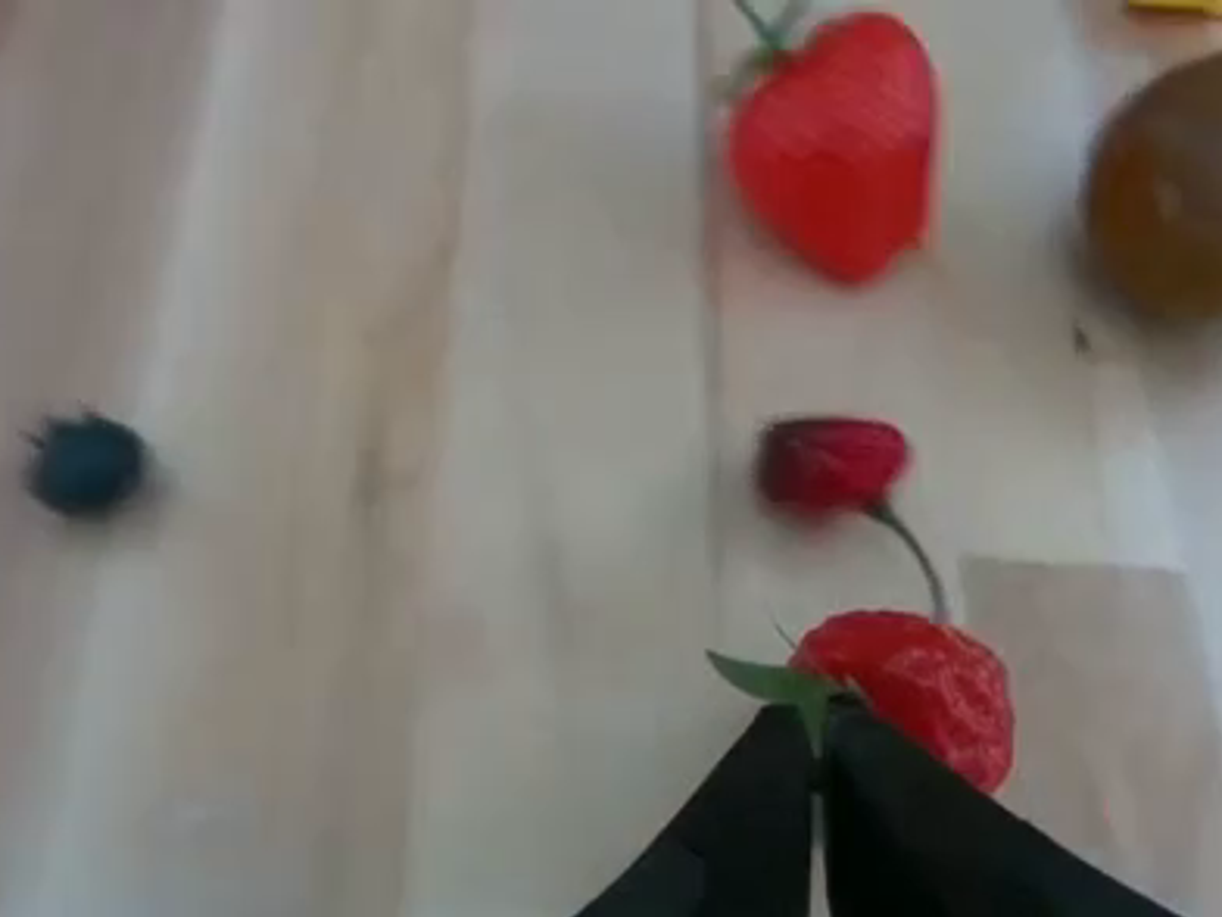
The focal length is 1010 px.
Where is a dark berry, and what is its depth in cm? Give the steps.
Position in the image: (85, 463)
Endpoints: (88, 413), (88, 519)
Apparent size = 519 - 413 = 106 px
Actual size ≈ 1.5 cm
Depth = focal length × actual size / apparent size = 1010 × 1.5 / 106 = 14.3 cm
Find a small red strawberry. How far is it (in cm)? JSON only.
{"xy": [918, 693], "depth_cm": 13.1}
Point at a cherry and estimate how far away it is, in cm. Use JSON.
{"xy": [827, 463], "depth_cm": 15.8}
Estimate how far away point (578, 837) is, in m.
0.143
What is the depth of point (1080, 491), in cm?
18.9
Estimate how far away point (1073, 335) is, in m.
0.204
